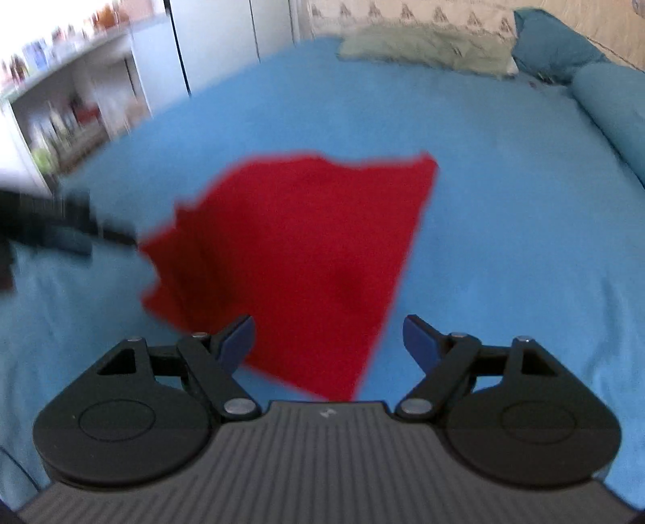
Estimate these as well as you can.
Of the two, the surface at (551, 196) and the surface at (340, 374), which one is farther back?
[A] the surface at (551, 196)
[B] the surface at (340, 374)
Answer: [A] the surface at (551, 196)
Which is closer to the camera if you compare the surface at (400, 19) and the surface at (362, 383)?
[A] the surface at (400, 19)
[B] the surface at (362, 383)
Answer: [B] the surface at (362, 383)
What's the distance to the surface at (569, 280) from the camera position?
[A] 14.1 cm
[B] 27.1 cm
[C] 7.3 cm
Answer: [B] 27.1 cm
please estimate depth for the surface at (138, 54)
[A] 398.0 cm
[B] 61.9 cm
[C] 115.1 cm
[D] 214.1 cm
Answer: [B] 61.9 cm
Find out if the surface at (104, 140) is farther than 40 cm from the camera
[A] Yes
[B] No
Answer: [A] Yes
